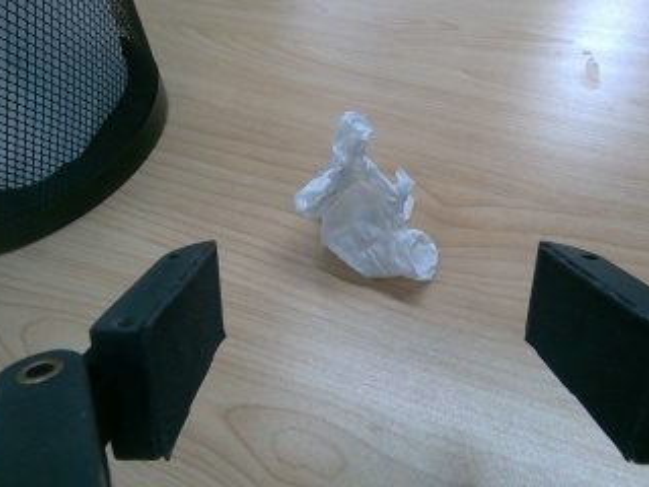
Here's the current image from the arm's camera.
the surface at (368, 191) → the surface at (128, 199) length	13.4 centimetres
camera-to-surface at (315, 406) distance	15.2 centimetres
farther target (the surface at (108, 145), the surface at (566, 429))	The surface at (108, 145)
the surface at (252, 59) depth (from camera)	29.9 centimetres
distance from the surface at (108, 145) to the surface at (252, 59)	11.6 centimetres
